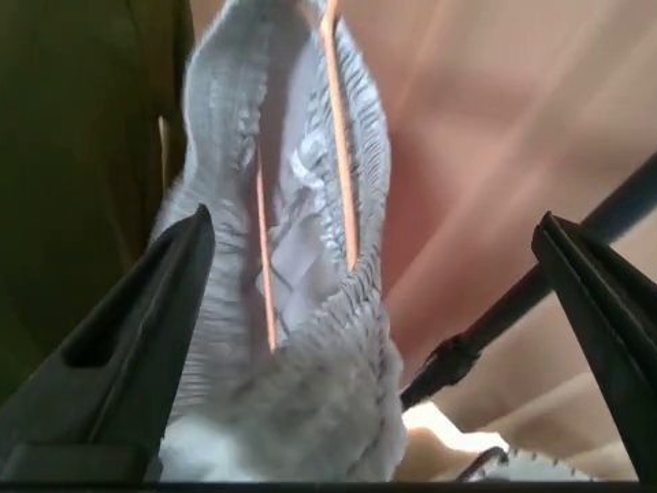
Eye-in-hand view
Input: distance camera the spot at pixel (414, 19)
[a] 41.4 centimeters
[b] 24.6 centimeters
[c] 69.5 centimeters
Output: a
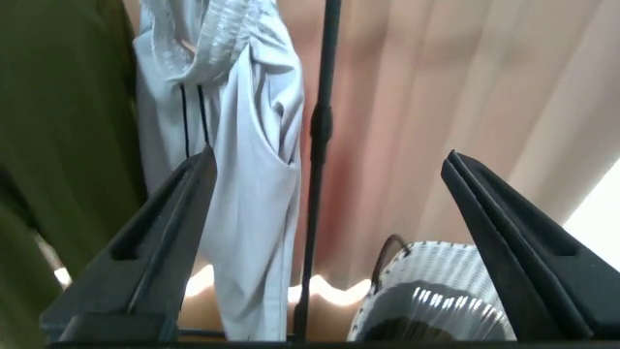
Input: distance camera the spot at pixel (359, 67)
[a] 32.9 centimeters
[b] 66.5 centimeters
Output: b
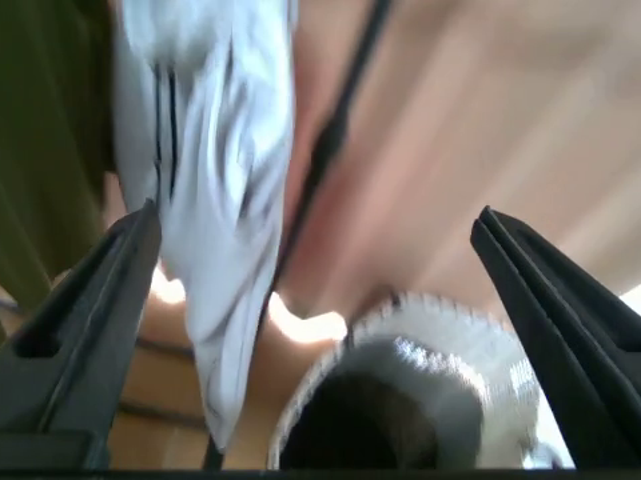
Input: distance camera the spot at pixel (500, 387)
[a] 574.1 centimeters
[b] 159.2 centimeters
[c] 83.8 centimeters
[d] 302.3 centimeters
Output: c
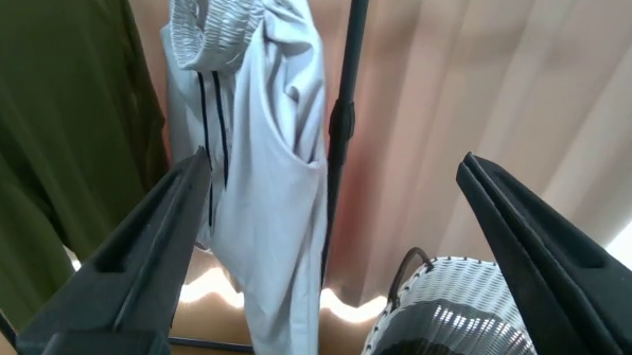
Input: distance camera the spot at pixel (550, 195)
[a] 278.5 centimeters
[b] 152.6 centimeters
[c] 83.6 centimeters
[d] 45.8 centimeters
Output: c
